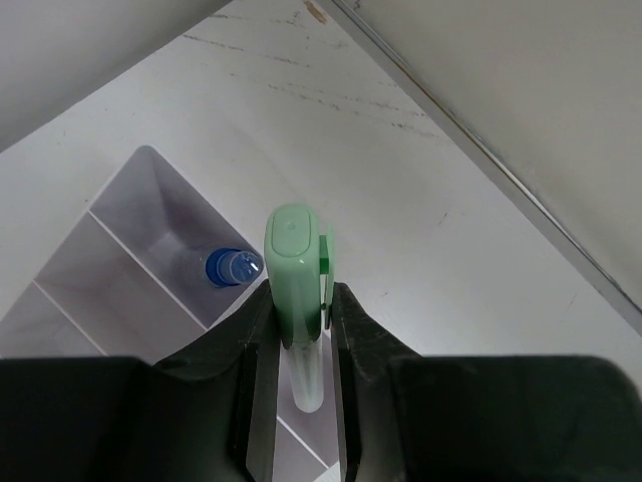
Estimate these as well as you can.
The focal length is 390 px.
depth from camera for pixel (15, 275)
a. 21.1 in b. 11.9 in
b
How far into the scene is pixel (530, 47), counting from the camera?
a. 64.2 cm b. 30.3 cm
b
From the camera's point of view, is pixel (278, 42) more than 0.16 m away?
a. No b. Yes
b
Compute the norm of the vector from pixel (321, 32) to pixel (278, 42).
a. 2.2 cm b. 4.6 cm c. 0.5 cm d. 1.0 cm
b
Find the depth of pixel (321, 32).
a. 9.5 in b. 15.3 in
b
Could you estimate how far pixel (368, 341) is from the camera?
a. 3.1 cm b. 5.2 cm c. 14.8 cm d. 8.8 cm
d
